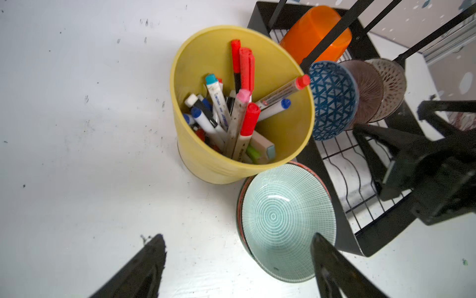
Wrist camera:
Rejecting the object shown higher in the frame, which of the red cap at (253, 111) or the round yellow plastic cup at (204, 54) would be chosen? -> The red cap.
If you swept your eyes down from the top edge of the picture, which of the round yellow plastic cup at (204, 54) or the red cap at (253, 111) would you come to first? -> The round yellow plastic cup.
